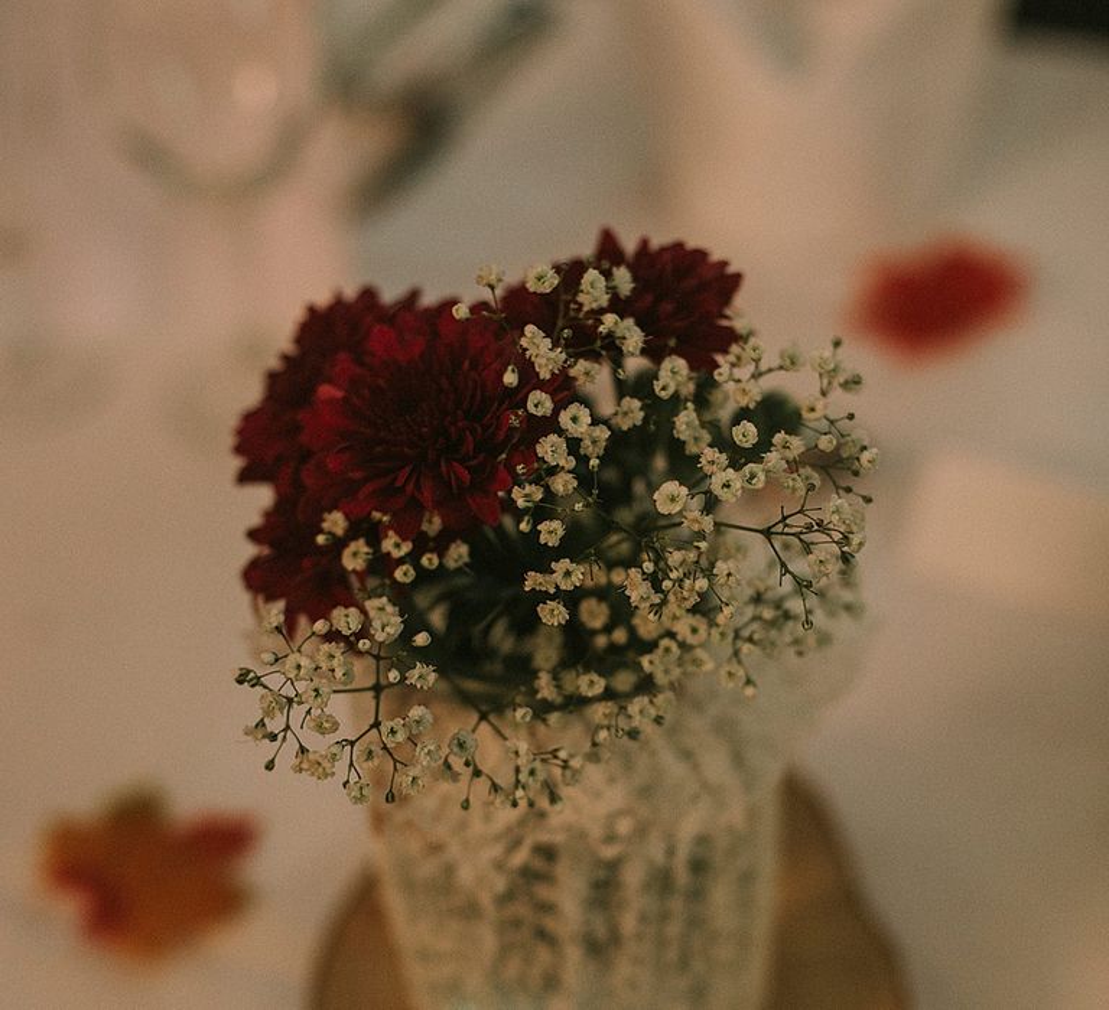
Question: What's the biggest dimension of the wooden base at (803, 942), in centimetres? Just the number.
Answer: 18

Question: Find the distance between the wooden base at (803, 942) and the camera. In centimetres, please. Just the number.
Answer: 63

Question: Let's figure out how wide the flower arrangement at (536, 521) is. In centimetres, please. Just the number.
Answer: 17

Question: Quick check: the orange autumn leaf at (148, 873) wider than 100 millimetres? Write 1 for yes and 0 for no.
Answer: 0

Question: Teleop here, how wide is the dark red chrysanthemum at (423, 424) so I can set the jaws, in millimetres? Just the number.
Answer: 64

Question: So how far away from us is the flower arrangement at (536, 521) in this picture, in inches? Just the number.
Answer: 20

